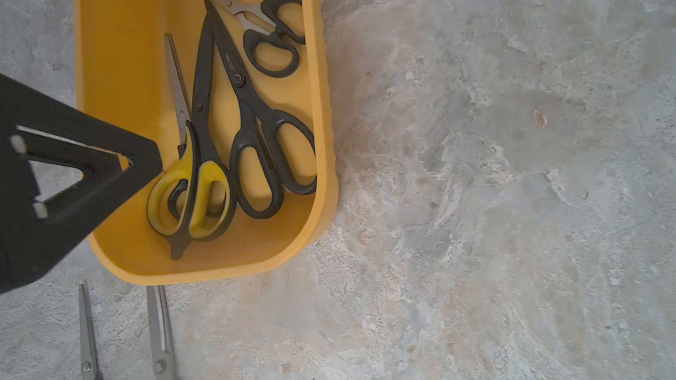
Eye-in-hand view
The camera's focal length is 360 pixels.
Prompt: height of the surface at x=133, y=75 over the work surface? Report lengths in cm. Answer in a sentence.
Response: Its height is 2.6 cm.

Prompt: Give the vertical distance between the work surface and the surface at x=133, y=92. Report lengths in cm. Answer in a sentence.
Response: It's 2.6 cm up.

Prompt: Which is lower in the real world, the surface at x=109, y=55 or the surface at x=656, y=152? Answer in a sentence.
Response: The surface at x=656, y=152 is lower.

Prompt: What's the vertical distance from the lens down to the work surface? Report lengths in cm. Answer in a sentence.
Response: The camera is at 25.6 cm.

